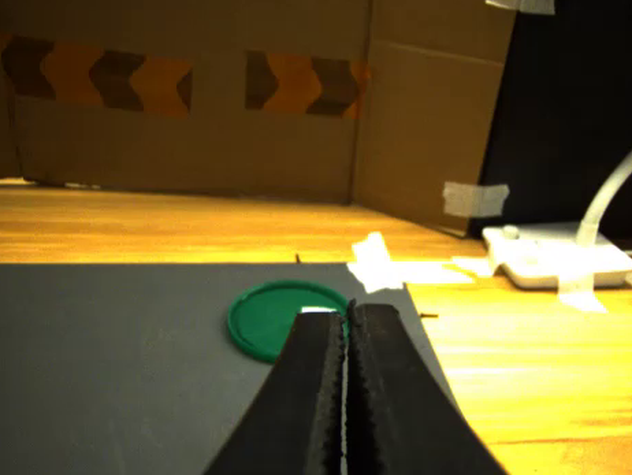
Prompt: If you measured from the camera, how much farther would the spot at pixel (138, 211) be than the lid at (270, 316)? A rough figure will do.
Response: approx. 4 inches

Prompt: If you measured from the camera, how much farther would the spot at pixel (17, 118) be than the spot at pixel (89, 367)? A rough figure will do.
Response: approx. 5 inches

Prompt: Which is the more distant of the spot at pixel (476, 11) and the spot at pixel (231, 127)?
Response: the spot at pixel (231, 127)

Prompt: I want to know how far the spot at pixel (576, 284) is from the camera. A rough figure will do.
Response: approx. 20 inches

Prompt: The spot at pixel (487, 331) is how far from the camera? A rough figure will do.
Response: approx. 19 inches

